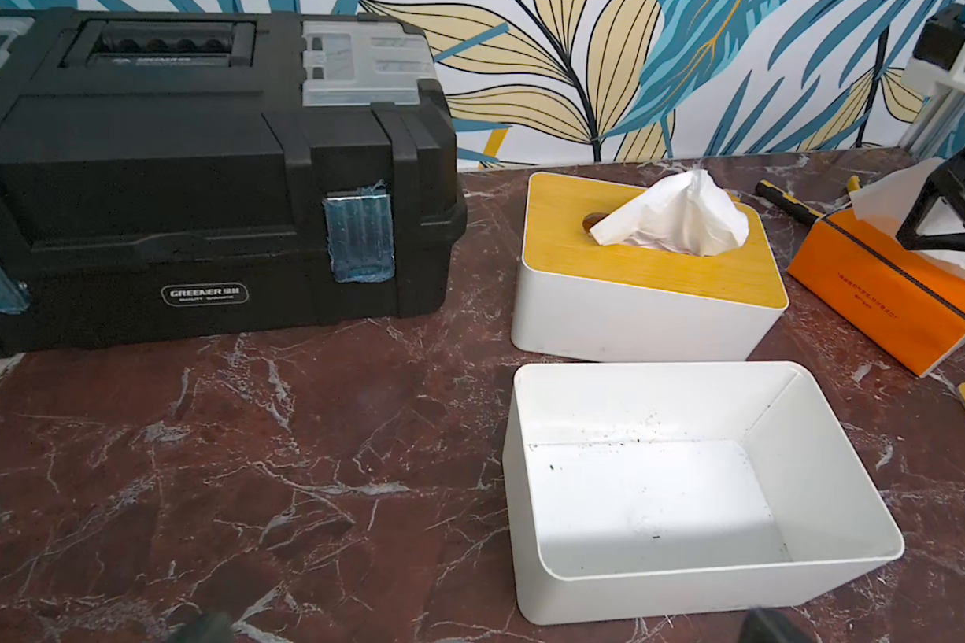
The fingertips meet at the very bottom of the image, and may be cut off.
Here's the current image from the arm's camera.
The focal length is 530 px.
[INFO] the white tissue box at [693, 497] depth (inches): 16
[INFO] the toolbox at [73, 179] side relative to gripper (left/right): left
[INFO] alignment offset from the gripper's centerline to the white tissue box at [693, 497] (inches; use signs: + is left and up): -6, -8
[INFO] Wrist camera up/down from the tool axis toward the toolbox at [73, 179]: up
